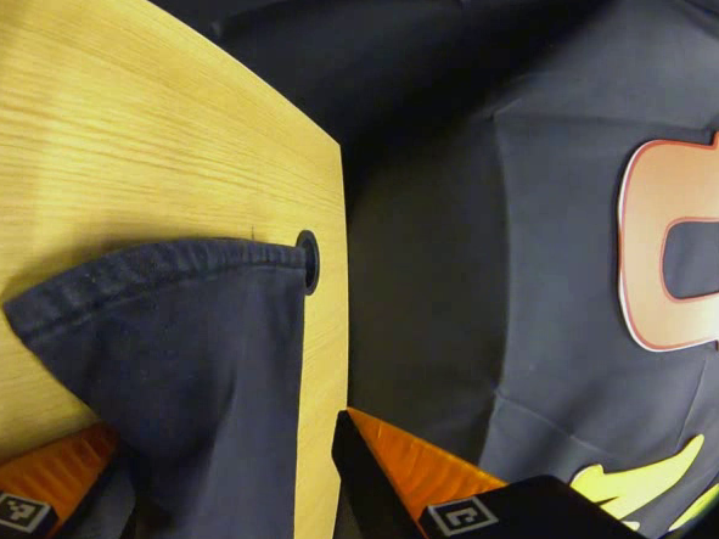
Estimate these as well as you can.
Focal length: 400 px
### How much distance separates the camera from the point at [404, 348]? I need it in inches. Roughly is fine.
It's 17 in away.

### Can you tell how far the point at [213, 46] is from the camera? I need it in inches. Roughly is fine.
Roughly 7 in from the viewpoint.

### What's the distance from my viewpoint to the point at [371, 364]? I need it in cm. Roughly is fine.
Roughly 44 cm from the viewpoint.

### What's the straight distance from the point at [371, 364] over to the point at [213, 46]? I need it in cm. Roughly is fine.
About 38 cm, straight-line.

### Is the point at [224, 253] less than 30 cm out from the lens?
Yes.

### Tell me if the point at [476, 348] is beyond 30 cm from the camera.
Yes.

